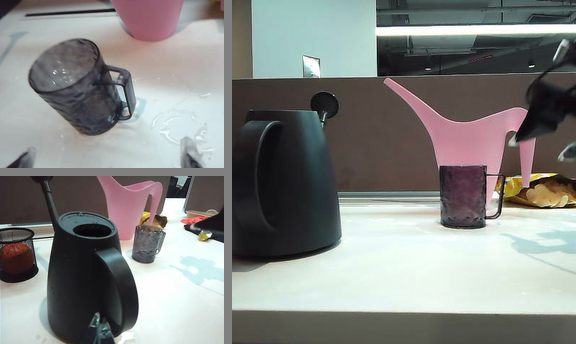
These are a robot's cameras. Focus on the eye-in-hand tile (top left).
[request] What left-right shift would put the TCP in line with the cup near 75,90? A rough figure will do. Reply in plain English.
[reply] Close to 38 millimeters to the left.
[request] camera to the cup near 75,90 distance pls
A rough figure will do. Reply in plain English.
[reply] About 178 millimeters.
